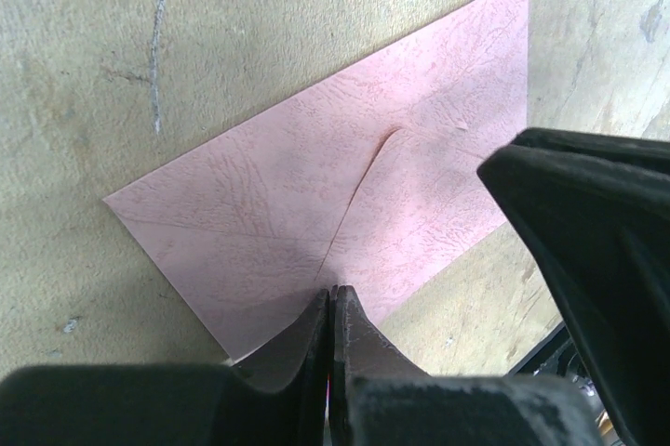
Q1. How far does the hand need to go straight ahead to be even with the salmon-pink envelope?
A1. ~0.6 in

